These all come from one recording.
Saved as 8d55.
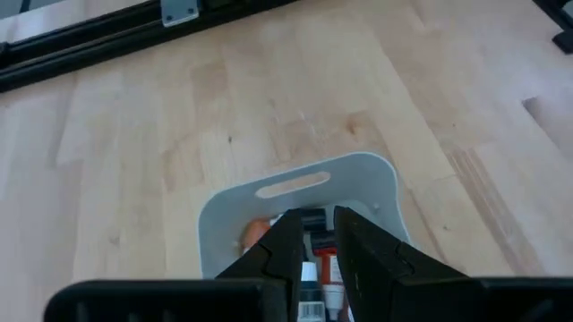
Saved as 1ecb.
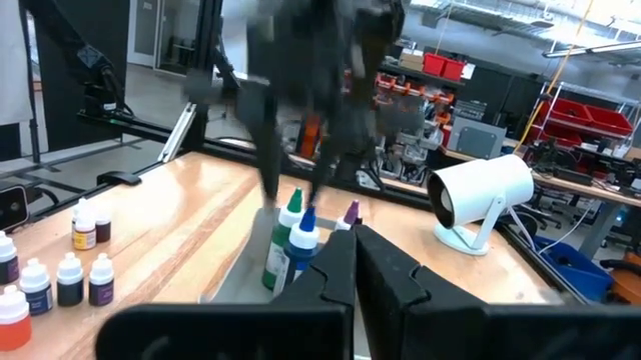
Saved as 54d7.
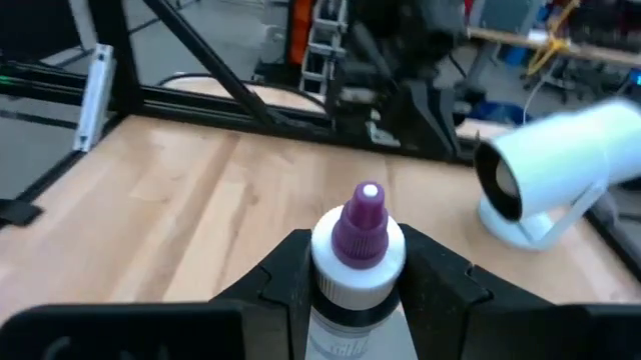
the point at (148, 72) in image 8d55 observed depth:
38.6 cm
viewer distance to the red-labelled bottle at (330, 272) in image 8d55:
22.6 cm
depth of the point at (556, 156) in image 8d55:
25.6 cm
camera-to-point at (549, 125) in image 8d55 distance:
27.0 cm
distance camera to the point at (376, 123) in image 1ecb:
21.9 cm
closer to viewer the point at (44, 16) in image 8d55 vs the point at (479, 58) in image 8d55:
the point at (479, 58) in image 8d55
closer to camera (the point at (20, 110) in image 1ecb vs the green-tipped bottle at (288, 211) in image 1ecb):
the green-tipped bottle at (288, 211) in image 1ecb
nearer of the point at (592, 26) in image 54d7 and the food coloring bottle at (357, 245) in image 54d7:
the food coloring bottle at (357, 245) in image 54d7
